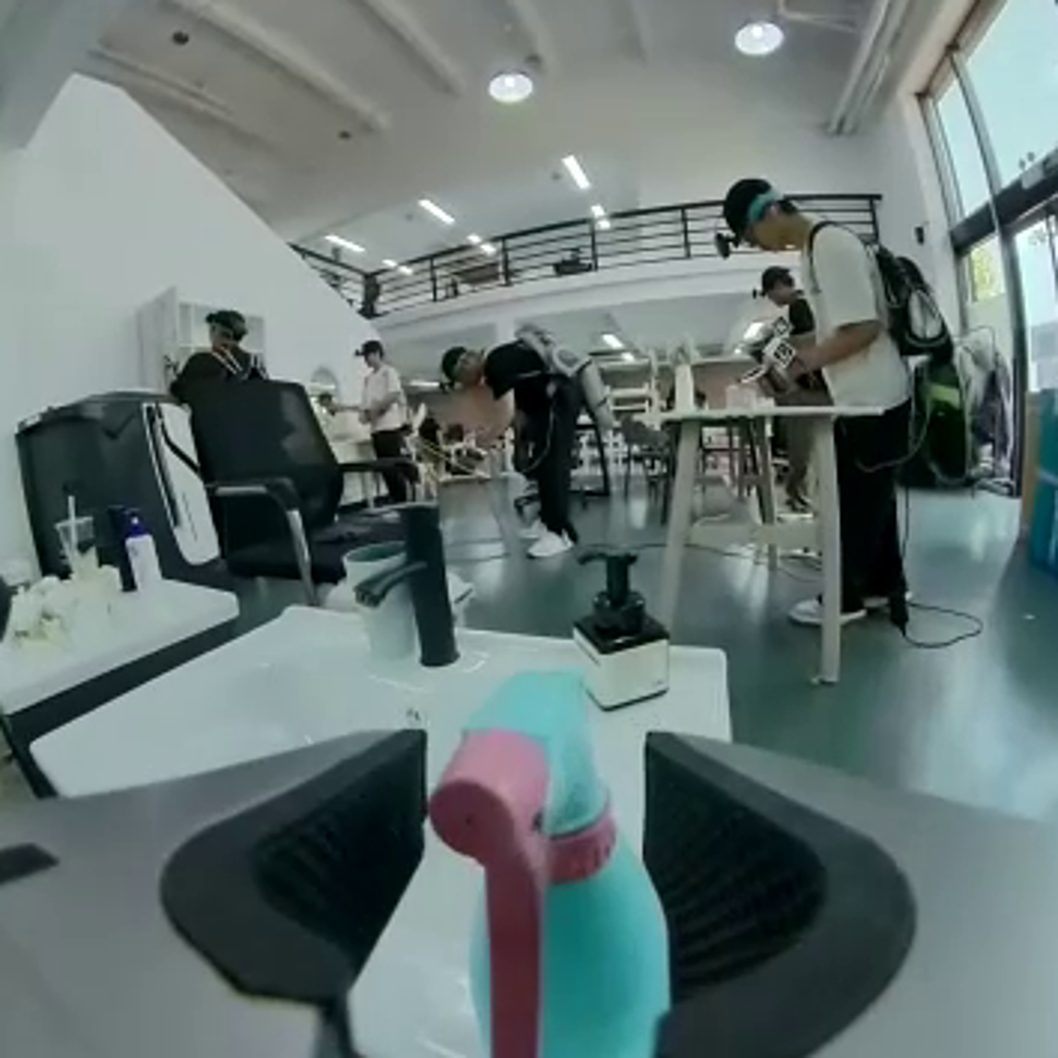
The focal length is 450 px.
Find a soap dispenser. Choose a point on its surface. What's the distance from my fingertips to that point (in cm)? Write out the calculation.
Where the fingertips would meet: at (508, 733), depth: about 10.7 cm
Soap dispenser: at (629, 647), depth: about 37.1 cm
Forward = object depth - fingertip depth = 37.1 - 10.7 = 26.4 cm
Right of the fingertips: about 8.6 cm
Down from the fingertips: about 5.4 cm
Total distance = sqrt(forward^2 + right^2 + down^2) = sqrt(26.4^2 + 8.6^2 + 5.4^2) = 28.3 cm
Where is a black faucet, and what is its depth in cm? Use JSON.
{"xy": [422, 566], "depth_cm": 45.0}
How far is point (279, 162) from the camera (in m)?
5.17
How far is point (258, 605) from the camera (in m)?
1.94
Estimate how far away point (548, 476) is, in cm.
245.6
